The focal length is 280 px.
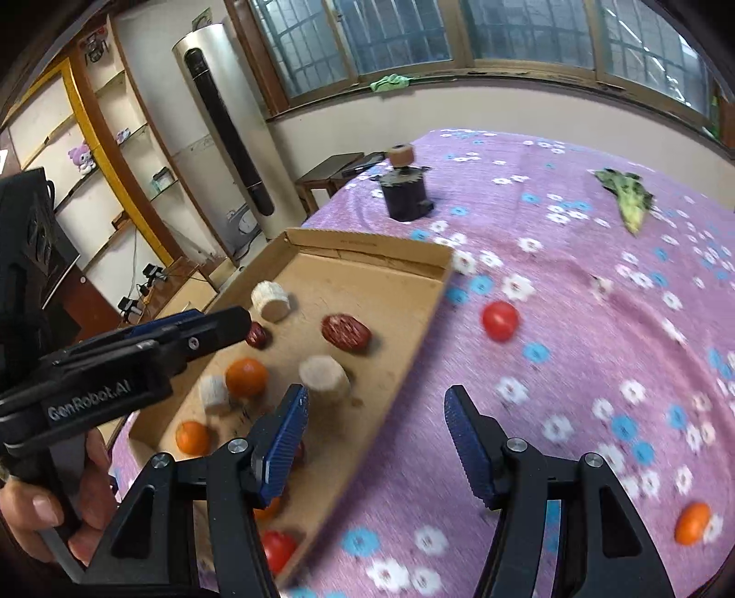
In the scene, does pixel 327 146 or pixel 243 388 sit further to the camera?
pixel 327 146

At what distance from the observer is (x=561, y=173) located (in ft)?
1.126

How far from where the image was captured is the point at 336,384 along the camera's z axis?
0.625 feet

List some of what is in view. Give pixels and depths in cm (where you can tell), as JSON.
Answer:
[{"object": "orange fruit", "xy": [692, 523]}, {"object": "green leafy vegetable", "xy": [627, 196]}, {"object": "shallow cardboard tray", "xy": [368, 246], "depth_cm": 27.5}, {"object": "cherry tomato", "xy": [500, 321], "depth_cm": 19.2}, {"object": "tall air conditioner", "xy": [230, 138], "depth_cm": 130.2}]

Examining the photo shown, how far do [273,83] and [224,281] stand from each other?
1.472 meters

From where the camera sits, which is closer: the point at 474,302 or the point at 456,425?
the point at 456,425

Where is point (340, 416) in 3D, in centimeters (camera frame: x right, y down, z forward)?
(-2.5, 7.2, 19.6)

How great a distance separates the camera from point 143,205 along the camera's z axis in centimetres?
123.0

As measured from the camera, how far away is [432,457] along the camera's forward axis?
16.5 centimetres

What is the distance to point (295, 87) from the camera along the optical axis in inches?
57.34

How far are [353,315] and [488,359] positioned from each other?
0.401ft

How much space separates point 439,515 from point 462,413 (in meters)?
0.096

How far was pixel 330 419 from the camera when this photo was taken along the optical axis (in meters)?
0.196

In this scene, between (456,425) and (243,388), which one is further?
(243,388)

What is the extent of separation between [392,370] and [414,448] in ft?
0.207

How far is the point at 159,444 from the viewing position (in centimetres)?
20.7

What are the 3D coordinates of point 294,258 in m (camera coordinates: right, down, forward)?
(-0.099, -0.072, 0.333)

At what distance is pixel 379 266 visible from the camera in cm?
28.8
